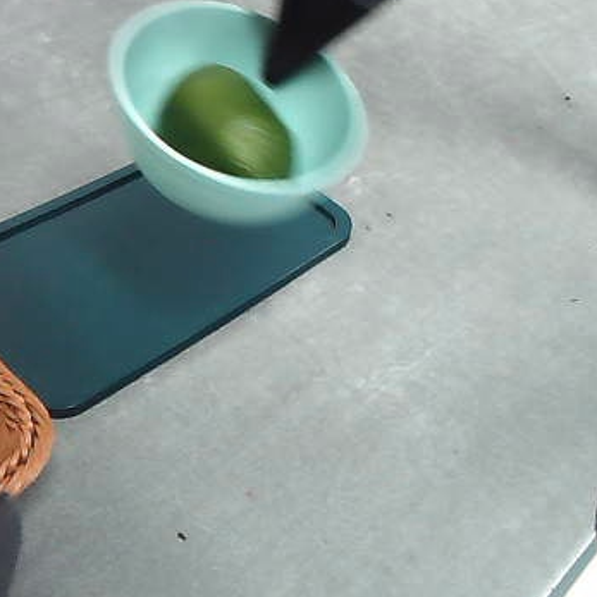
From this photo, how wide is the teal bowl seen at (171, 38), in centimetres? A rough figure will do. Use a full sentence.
The true width of the teal bowl seen at (171, 38) is 15 centimetres.
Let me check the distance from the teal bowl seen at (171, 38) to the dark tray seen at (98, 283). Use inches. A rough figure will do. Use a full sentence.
distance from the teal bowl seen at (171, 38) to the dark tray seen at (98, 283) is roughly 6 inches
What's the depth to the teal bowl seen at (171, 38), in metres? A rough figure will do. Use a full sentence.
From the viewpoint of this photo, the teal bowl seen at (171, 38) is 0.47 metres away.
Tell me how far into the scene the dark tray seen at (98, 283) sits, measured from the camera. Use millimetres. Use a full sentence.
The z-distance from the camera to the dark tray seen at (98, 283) is 519 millimetres.
